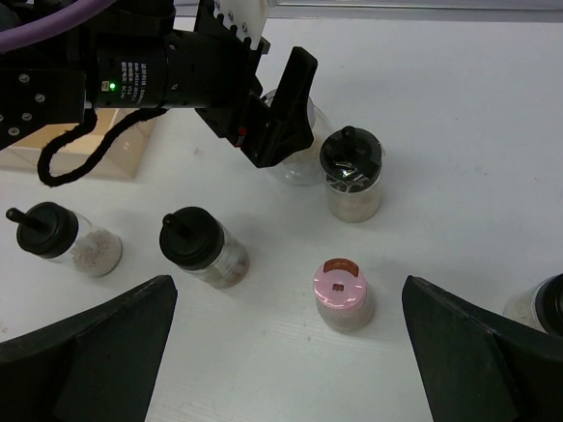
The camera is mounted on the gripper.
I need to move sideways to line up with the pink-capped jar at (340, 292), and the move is 46 millimetres right.
